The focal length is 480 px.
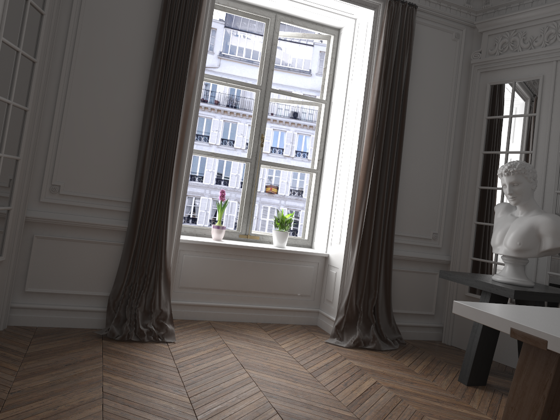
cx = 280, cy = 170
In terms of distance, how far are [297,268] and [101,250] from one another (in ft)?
5.90

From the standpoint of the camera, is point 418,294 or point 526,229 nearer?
point 526,229

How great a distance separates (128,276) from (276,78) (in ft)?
16.3

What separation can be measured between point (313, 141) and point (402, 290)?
380cm

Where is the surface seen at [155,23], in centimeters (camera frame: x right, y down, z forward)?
(-99, -116, 382)

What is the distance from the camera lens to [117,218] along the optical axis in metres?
3.70

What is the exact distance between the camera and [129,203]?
3732 millimetres

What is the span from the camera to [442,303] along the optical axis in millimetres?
4725

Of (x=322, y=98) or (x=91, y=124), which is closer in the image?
(x=91, y=124)

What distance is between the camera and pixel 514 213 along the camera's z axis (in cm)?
372

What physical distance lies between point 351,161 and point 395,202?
55 centimetres

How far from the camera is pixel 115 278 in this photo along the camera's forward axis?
3.62m

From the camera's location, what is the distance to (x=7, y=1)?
2.79 meters

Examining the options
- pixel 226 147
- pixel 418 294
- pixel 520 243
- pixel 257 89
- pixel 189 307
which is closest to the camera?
pixel 520 243

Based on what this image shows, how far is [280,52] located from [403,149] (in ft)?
12.9

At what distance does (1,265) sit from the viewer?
320 cm

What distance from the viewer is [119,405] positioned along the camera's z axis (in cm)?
242

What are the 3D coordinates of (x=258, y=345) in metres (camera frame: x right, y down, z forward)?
(-0.17, 1.35, 3.73)

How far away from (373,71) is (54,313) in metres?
3.31

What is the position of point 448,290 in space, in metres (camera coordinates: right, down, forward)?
(1.61, 1.15, 4.62)

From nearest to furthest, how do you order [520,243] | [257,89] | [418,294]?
[520,243], [418,294], [257,89]

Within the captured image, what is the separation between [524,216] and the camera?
3596 millimetres

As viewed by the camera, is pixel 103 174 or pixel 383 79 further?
pixel 383 79
